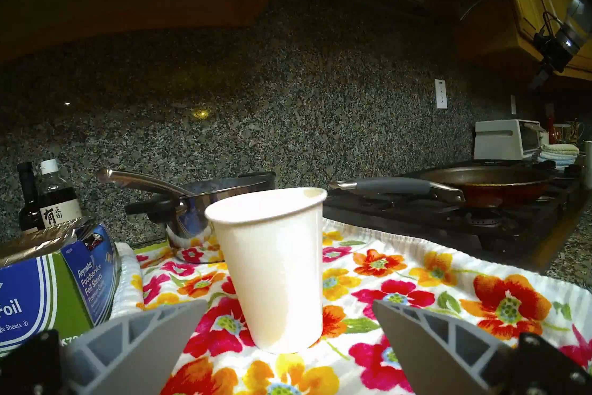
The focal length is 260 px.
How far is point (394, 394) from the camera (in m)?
0.137
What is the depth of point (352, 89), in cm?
72.9
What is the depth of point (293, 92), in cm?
64.9
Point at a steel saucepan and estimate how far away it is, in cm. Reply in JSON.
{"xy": [178, 209], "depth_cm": 32.9}
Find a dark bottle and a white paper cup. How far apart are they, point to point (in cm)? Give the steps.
Dark bottle: at (58, 200), depth: about 37.9 cm
White paper cup: at (268, 231), depth: about 14.2 cm
Gap across the image: about 38.1 cm
Depth gap = 37.9 - 14.2 = 23.7 cm
Straight-line distance = sqrt(gap across the image^2 + depth gap^2) = sqrt(38.1^2 + 23.7^2) = 44.9 cm
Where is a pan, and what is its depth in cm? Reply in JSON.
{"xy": [479, 185], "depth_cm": 32.3}
